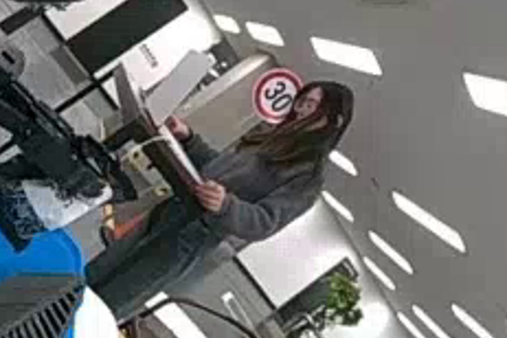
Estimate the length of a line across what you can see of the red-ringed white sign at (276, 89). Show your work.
Physical size ≈ 47.2 cm
Edge pixels: (262, 117), (287, 68)
Size in pixels = √((287 - 262)² + (117 - 68)²) = 55 px
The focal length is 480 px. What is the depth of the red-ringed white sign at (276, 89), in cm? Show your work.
Depth = focal length · physical size / size in pixels = 480 · 47.2 / 55 = 411.9 cm
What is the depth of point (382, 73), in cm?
426.1
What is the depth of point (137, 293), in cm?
144.2
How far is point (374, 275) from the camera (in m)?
7.751
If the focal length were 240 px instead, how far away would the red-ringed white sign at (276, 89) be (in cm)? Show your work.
Depth = focal length · physical size / size in pixels = 240 · 47.2 / 55 = 206.0 cm
